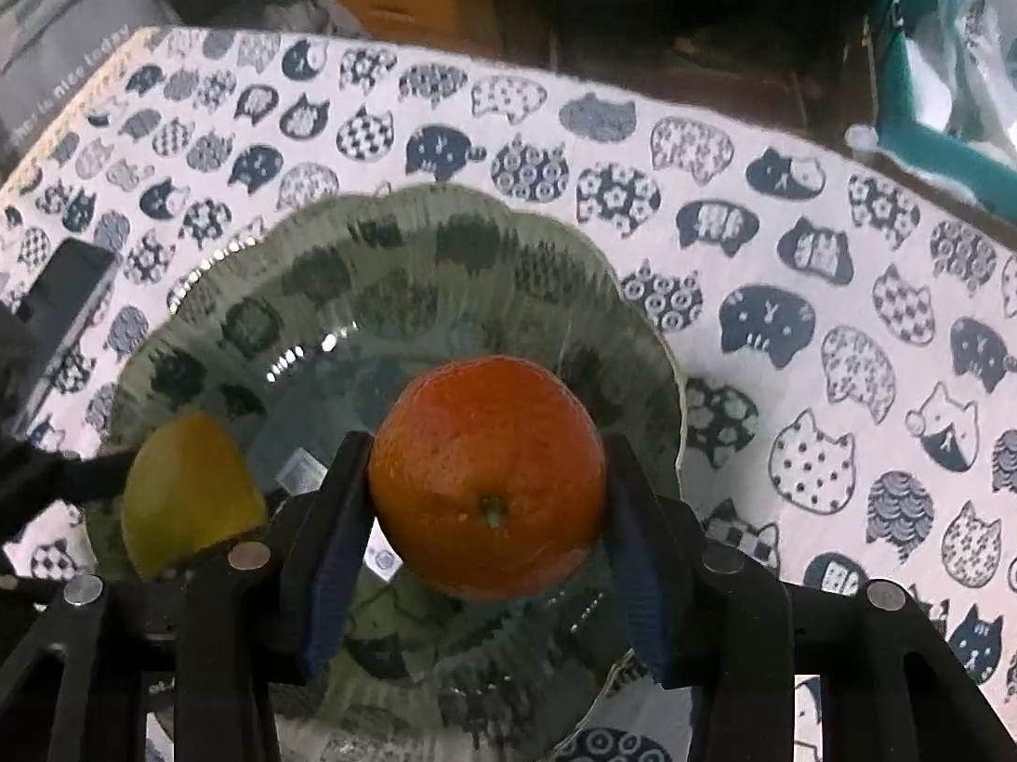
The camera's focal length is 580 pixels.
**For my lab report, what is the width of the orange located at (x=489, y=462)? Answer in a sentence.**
The orange located at (x=489, y=462) is roughly 4.3 cm across.

